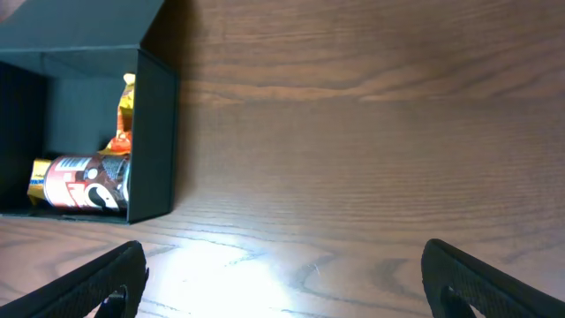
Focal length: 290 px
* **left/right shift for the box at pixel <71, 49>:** Left 22.2 centimeters.
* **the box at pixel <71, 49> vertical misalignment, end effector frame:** Up 5.1 centimeters.
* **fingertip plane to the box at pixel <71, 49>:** 24.8 centimeters.
